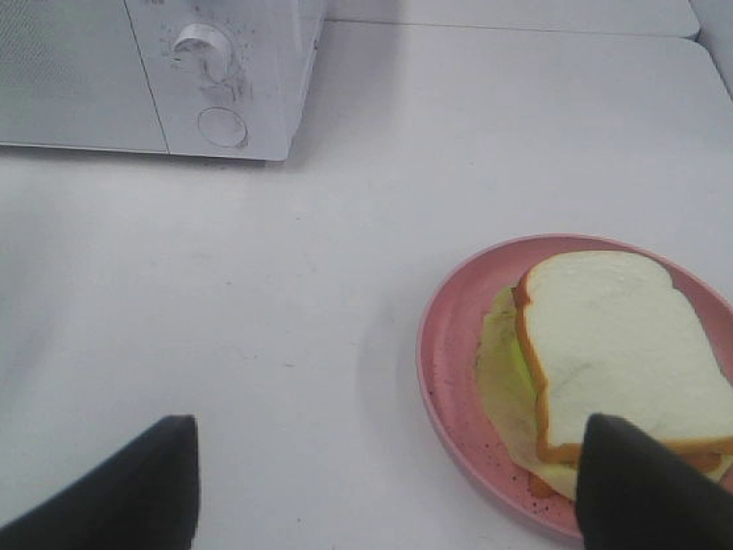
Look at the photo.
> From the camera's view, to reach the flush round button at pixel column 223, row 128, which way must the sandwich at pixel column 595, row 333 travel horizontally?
Left.
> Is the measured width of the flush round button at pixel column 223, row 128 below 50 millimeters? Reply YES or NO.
YES.
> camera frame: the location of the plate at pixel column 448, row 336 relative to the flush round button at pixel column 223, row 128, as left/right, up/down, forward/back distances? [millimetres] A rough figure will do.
Right: 162 millimeters, down: 151 millimeters, back: 73 millimeters.
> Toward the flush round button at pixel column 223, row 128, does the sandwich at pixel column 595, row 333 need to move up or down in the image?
Up.
